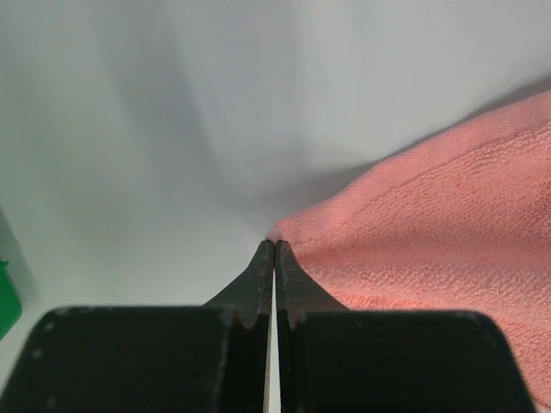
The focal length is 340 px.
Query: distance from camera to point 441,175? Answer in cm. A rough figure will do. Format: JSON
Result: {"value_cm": 14}
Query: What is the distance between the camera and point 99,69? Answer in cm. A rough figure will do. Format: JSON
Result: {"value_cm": 14}
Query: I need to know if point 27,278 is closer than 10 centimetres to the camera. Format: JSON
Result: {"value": false}
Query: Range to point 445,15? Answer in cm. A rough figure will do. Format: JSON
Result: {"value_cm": 14}
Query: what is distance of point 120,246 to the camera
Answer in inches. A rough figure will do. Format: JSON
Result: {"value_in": 7}
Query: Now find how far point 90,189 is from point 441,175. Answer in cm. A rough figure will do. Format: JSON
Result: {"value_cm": 16}
